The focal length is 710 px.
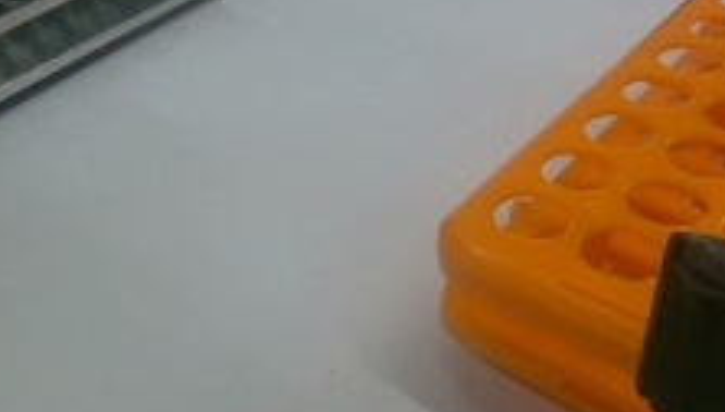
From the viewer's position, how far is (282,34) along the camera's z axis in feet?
1.235

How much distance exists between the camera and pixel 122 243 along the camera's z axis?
254 mm

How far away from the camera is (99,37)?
0.362 m

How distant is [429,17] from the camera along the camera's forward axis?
0.381 m

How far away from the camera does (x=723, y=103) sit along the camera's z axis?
0.722 feet

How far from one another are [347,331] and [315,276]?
2.7cm

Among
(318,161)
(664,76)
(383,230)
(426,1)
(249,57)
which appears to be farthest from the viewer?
(426,1)

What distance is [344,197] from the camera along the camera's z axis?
270mm

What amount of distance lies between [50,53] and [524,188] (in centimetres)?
25.9

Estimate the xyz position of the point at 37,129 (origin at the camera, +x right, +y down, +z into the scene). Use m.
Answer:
(-0.153, -0.037, 0.318)

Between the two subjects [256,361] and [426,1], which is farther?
[426,1]

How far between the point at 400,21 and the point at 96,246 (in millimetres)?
202

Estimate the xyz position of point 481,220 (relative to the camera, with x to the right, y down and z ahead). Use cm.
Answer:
(2.8, 0.4, 18.3)

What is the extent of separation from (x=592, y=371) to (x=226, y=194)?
0.499 feet

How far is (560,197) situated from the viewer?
0.189 meters

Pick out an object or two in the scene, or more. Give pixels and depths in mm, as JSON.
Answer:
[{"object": "orange rack", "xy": [674, 181], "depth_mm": 193}]

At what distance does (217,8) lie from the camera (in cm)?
40.5

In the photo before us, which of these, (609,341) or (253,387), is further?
(253,387)
